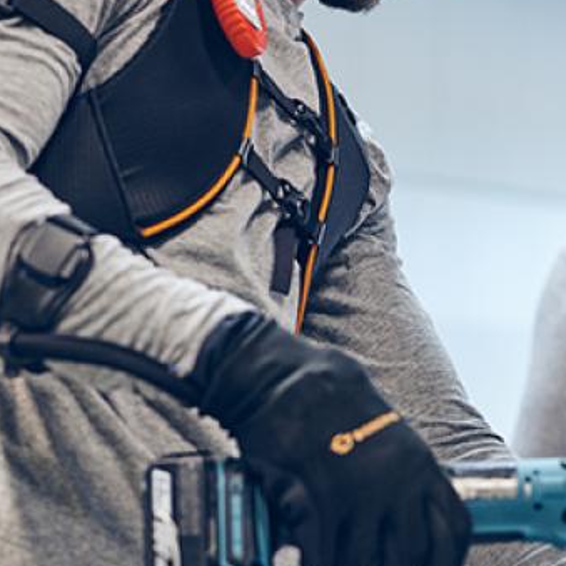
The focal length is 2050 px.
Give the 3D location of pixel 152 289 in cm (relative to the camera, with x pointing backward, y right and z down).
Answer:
(-151, -10, 0)

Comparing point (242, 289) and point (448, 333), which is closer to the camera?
point (242, 289)

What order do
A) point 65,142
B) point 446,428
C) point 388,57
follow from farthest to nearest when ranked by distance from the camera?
point 388,57, point 446,428, point 65,142

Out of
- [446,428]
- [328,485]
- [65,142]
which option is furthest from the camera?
[446,428]

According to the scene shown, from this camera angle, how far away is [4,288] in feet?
4.93

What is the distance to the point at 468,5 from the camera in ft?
38.6

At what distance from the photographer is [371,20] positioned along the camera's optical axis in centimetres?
1108

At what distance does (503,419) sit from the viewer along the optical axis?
11.6 metres

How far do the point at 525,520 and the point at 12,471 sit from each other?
43cm

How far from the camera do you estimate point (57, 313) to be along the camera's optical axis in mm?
1501

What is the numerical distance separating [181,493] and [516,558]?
2.22 ft

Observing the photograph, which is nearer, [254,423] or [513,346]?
[254,423]

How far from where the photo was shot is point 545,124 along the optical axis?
12.2 meters

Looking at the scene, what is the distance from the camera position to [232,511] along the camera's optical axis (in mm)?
1449

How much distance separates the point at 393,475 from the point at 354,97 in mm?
9517

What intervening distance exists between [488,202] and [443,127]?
1.81ft

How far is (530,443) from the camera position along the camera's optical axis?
9.56 feet

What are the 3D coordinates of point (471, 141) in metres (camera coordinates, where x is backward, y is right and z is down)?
(-11.71, 1.08, -0.81)

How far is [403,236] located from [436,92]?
932mm

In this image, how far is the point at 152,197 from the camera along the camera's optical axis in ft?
5.76

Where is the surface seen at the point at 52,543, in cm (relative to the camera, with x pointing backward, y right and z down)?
(-169, -19, 22)

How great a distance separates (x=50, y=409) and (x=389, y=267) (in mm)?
581

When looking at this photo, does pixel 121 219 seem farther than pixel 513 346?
No
